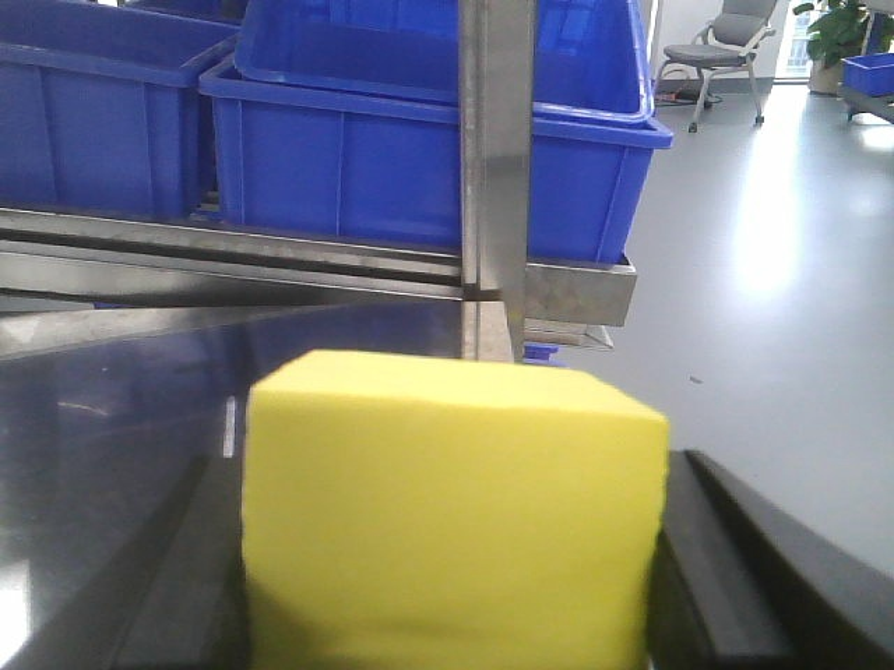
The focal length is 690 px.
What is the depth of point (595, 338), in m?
0.798
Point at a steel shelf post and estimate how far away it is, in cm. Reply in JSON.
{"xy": [496, 168], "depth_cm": 61.8}
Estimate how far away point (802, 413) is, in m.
1.663
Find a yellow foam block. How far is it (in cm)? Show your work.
Pixel: (449, 517)
Edge pixels: (242, 510), (662, 510)
Size in the image = 662 - 242 = 420 px
Actual size ≈ 5.3 cm
Depth = focal length * actual size / size in the image = 690 * 5.3 / 420 = 8.7 cm
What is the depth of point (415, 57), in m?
0.949
